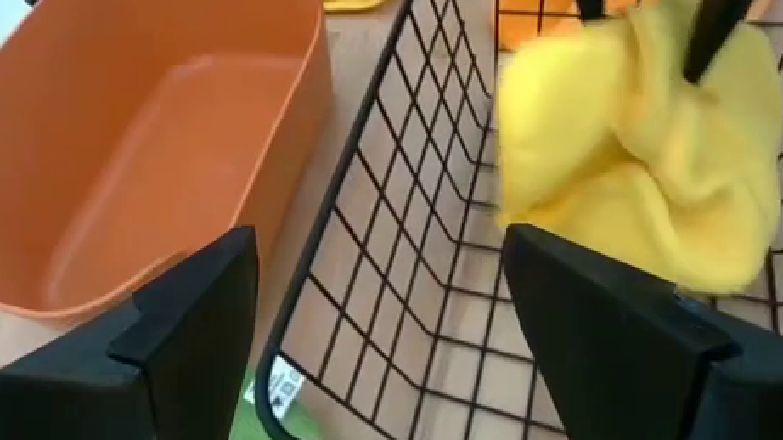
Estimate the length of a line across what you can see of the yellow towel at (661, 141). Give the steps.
True size: about 12.3 cm
Endpoints: (499, 138), (776, 144)
Apparent size = sqrt((776 - 499)^2 + (144 - 138)^2) = 277 px
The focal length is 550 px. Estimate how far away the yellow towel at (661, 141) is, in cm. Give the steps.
Distance = focal length * true size / apparent size = 550 * 12.3 / 277 = 24.4 cm
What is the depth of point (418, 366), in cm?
29.2
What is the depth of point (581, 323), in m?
0.079
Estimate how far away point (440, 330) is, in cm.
30.0
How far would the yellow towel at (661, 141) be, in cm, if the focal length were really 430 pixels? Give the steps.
Distance = focal length * true size / apparent size = 430 * 12.3 / 277 = 19.1 cm
